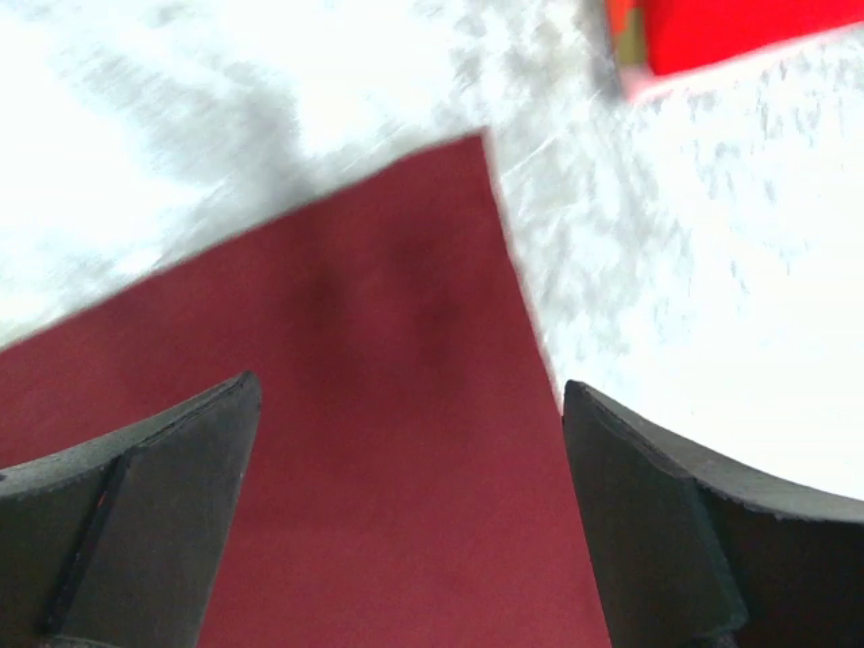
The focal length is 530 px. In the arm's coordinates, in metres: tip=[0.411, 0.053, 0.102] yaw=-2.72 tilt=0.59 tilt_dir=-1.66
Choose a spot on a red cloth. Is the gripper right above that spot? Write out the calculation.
Red cloth: at (407, 519)
Where the gripper would land: (353, 294)
Offset right in the image ≈ 0.024 m
Offset up in the image ≈ -0.132 m
Image right, in the arm's axes = (cos(yaw), sin(yaw)) = (cos(-2.72), sin(-2.72)) = (-0.912, -0.409)
Image up, in the arm's axes = (-sin(yaw), cos(yaw)) = (0.409, -0.912)
Move = offset right × image right + offset up × image up = 0.024 × (-0.912, -0.409) + (-0.132) × (0.409, -0.912) = (-0.076, 0.111) m
Goal = tip + move = (0.411, 0.053) + (-0.076, 0.111) = (0.335, 0.164) m
Length of the move = √((-0.076)² + 0.111²) = 0.135 m
Lined up (within 0.02 m)? 0.135 ≥ 0.02, so no
